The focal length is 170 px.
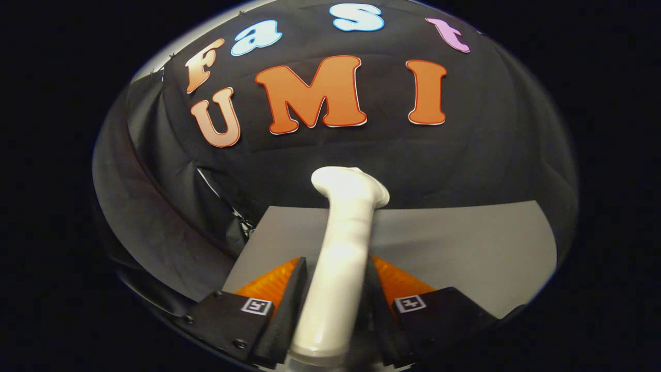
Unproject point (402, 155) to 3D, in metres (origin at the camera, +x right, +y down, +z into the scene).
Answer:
(0.287, -0.183, 0.665)

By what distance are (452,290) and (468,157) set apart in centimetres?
84.8

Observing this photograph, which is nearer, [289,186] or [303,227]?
[303,227]

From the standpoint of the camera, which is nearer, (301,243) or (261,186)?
(301,243)

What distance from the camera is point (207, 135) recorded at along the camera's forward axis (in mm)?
596

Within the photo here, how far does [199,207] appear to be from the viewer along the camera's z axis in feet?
1.935

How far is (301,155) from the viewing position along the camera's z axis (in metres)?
0.678

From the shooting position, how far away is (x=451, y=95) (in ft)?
1.459

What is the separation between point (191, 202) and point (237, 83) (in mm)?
611

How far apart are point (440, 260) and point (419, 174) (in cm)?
65.3

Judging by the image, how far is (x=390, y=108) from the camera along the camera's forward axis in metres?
0.535

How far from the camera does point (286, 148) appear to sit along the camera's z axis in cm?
65.6

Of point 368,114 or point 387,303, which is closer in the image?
point 387,303

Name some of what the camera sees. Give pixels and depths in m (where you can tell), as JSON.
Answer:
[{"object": "grey table", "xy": [464, 243], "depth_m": 0.160}, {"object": "steamer", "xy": [337, 268]}]

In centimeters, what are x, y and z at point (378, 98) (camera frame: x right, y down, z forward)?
(15.7, -39.4, 51.3)

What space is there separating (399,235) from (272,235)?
16.6 centimetres

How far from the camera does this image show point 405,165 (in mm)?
693

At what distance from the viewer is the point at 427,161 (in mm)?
670
